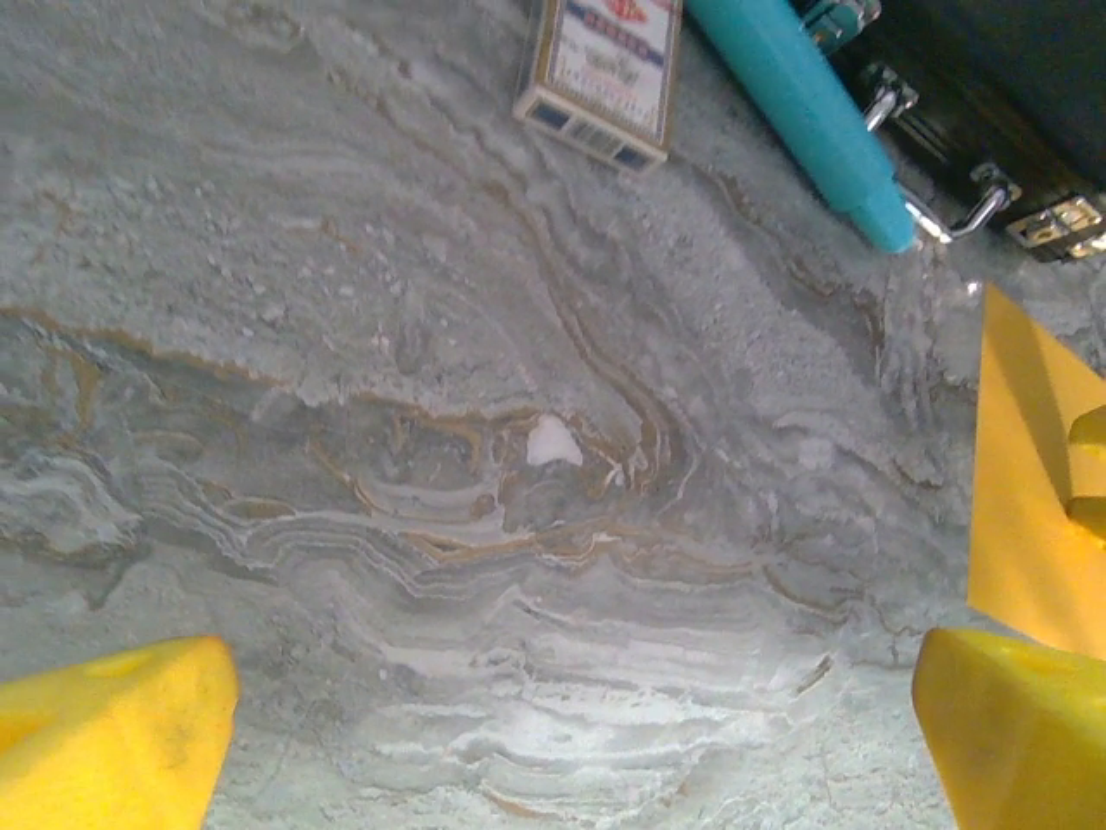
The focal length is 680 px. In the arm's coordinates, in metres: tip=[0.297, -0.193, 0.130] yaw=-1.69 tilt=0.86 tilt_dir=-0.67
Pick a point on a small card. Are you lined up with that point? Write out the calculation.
Small card: at (600, 73)
Spot straight below the gripper: (357, 632)
Error right in the picture ≈ 0.068 m
Error up in the picture ≈ 0.196 m
Picture right, in the arm's axes = (cos(yaw), sin(yaw)) = (cos(-1.69), sin(-1.69)) = (-0.119, -0.993)
Picture up, in the arm's axes = (-sin(yaw), cos(yaw)) = (0.993, -0.119)
Move = error right · picture right + error up · picture up = 0.068 · (-0.119, -0.993) + 0.196 · (0.993, -0.119) = (0.187, -0.091) m
New position = tip + move = (0.297, -0.193) + (0.187, -0.091) = (0.484, -0.284) m
Length of the move = √(0.187² + (-0.091)²) = 0.208 m
Lined up (within 0.02 m)? 0.208 ≥ 0.02, so no
